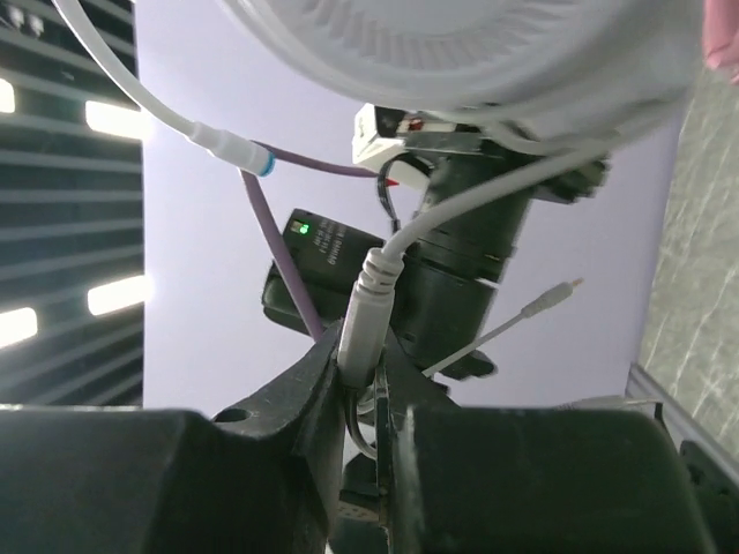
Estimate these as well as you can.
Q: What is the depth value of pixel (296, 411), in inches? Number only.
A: 3.0
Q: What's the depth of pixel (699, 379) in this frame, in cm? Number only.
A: 52.5
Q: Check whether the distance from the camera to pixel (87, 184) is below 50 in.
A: no
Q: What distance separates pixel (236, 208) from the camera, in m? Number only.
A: 0.770
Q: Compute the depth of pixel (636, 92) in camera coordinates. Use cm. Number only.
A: 10.6
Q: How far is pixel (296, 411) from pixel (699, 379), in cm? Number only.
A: 60.1
